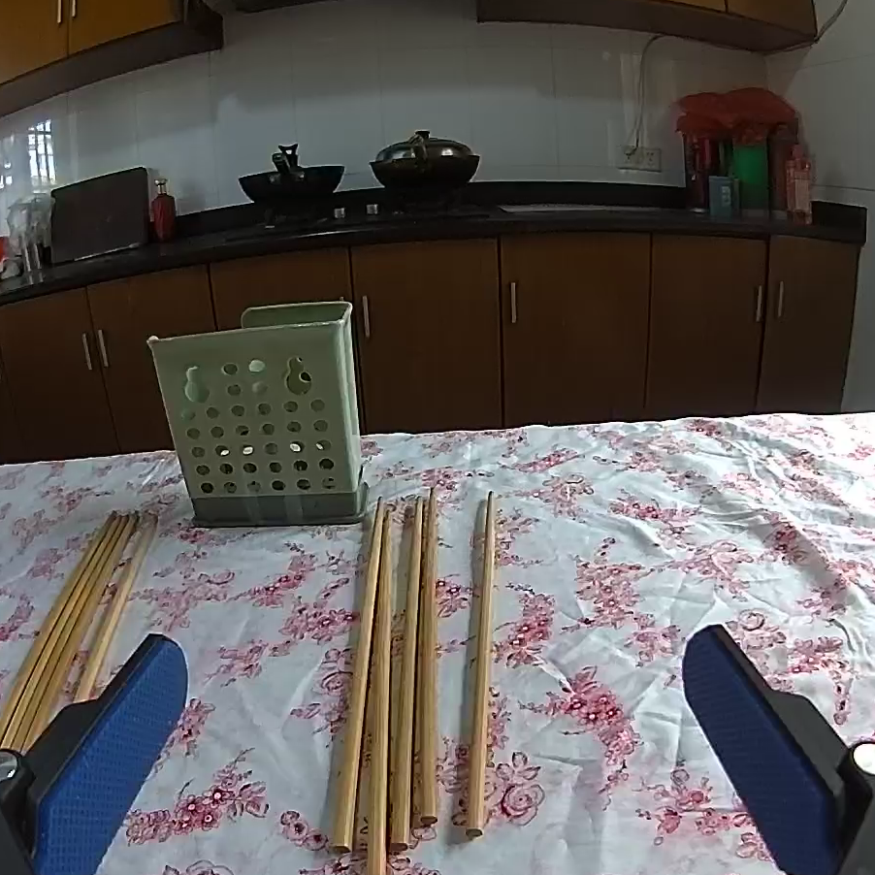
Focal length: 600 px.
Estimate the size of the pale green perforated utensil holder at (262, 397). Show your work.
Physical size: about 15.5 cm
Opposite edges: (248, 309), (265, 524)
Size in pixels = sqrt((265 - 248)^2 + (524 - 309)^2) = 216 px
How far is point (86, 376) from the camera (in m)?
1.52
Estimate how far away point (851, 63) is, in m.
1.22
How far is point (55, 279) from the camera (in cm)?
141.7
